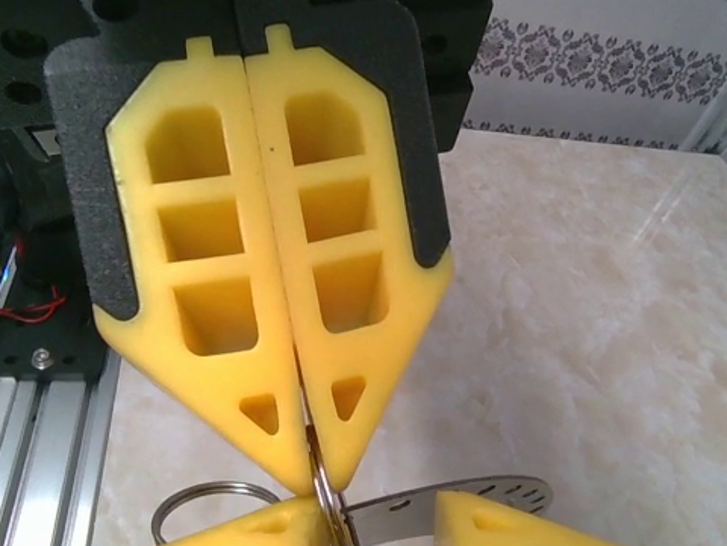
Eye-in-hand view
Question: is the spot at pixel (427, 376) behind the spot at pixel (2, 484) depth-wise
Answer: Yep

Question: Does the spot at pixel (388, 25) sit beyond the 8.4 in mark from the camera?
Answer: Nope

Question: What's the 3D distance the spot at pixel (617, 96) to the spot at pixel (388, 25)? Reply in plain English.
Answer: Estimated: 31.2 in.

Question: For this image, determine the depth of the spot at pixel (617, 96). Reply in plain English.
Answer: It's roughly 30.8 in from the lens.

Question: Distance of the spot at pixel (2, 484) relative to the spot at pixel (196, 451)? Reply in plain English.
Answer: Roughly 4.3 in in a straight line.

